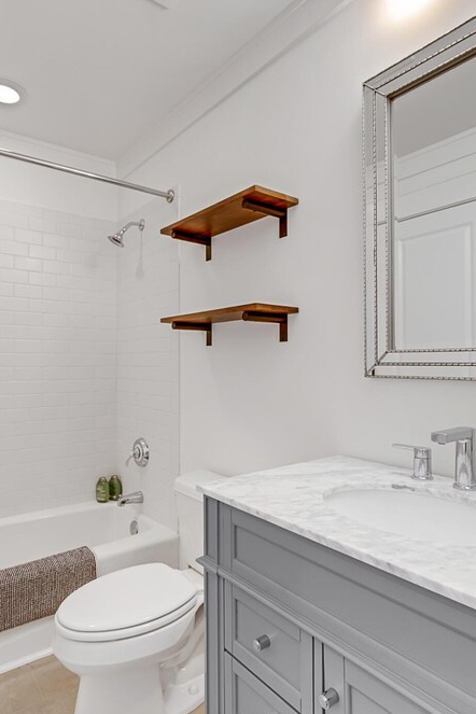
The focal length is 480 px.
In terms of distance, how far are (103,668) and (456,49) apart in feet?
6.37

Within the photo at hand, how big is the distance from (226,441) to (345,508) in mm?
897

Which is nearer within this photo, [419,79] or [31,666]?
[419,79]

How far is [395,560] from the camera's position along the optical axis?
0.73 m

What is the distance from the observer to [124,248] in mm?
2834

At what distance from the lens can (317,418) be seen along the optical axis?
1.60 metres

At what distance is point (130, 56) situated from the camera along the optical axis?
1.92 m

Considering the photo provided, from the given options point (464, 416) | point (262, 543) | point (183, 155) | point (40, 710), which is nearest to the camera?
point (262, 543)

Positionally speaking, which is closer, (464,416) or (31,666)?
(464,416)

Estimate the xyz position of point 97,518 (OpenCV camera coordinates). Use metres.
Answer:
(-0.80, 0.92, 2.64)

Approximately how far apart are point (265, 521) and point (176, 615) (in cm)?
78

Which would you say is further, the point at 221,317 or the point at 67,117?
the point at 67,117

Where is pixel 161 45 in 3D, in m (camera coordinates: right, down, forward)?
(-0.30, -1.20, 1.86)

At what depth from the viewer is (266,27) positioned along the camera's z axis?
70.5 inches

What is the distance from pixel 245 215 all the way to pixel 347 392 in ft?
2.49

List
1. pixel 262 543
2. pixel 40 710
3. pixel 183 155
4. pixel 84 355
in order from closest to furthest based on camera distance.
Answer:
pixel 262 543 < pixel 40 710 < pixel 183 155 < pixel 84 355

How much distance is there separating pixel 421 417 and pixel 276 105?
1226 millimetres

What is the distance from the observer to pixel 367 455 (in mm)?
1434

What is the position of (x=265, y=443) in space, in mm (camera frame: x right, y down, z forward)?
(99, 324, 1800)

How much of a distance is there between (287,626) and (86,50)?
2.07m

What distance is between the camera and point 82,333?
2.76 metres

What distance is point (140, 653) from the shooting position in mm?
1421

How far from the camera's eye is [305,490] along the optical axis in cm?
110
